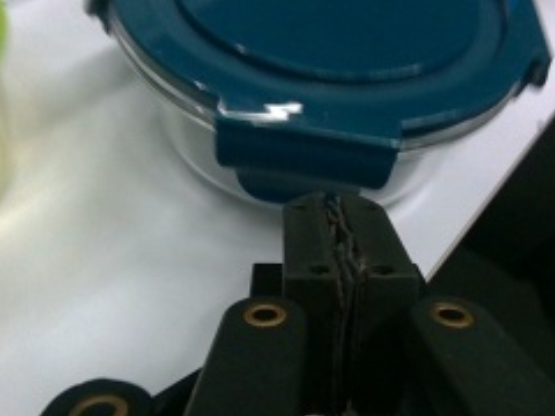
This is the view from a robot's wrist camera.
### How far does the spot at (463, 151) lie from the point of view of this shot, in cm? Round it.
Around 23 cm

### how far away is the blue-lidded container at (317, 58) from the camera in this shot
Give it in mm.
Around 151 mm

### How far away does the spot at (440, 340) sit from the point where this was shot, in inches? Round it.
Around 3 in

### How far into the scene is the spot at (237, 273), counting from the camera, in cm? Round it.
Around 18 cm

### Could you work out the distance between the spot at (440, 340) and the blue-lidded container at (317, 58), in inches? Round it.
Around 4 in

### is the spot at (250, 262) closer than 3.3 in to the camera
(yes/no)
No

